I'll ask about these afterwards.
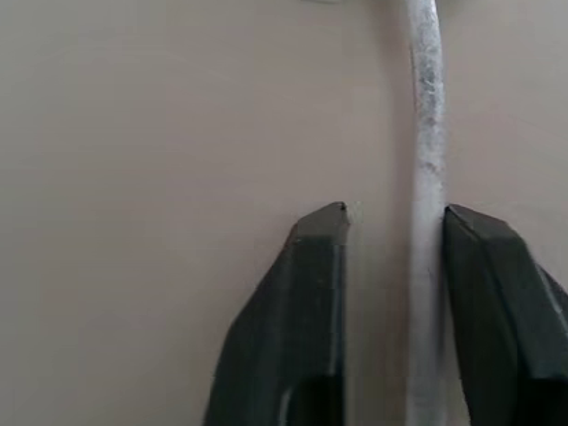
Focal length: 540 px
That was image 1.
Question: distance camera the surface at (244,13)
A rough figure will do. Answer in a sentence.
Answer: The range from the camera to the surface at (244,13) is 12cm.

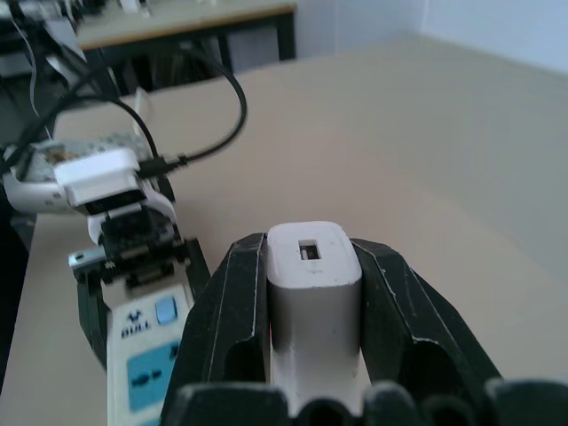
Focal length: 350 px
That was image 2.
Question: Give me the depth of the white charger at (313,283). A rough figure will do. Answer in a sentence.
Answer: The camera is separated from the white charger at (313,283) by 7cm.

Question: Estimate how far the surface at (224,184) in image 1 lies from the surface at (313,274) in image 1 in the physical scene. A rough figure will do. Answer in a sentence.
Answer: A string stretched from the surface at (313,274) in image 1 to the surface at (224,184) in image 1 would measure 4cm.

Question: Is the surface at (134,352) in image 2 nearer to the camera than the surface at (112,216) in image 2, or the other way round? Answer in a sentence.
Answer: Of the surface at (112,216) in image 2 and the surface at (134,352) in image 2, the one in front from the camera's view is the surface at (134,352) in image 2.

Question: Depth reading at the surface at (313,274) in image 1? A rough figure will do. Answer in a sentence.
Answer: Along the camera's viewing axis, the surface at (313,274) in image 1 is 7cm out.

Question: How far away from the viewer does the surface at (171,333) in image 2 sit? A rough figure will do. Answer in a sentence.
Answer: The camera is separated from the surface at (171,333) in image 2 by 21cm.

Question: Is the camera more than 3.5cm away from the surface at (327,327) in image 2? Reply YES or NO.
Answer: YES

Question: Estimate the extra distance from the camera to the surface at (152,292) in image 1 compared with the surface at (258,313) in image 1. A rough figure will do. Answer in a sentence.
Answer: The camera's distance to the surface at (152,292) in image 1 is greater than its distance to the surface at (258,313) in image 1 by 3cm.

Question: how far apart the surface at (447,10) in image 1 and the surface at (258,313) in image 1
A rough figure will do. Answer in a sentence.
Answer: The real-world distance between the surface at (447,10) in image 1 and the surface at (258,313) in image 1 is approximately 9cm.

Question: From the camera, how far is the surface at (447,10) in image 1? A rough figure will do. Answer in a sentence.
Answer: The surface at (447,10) in image 1 is at a depth of 12cm.

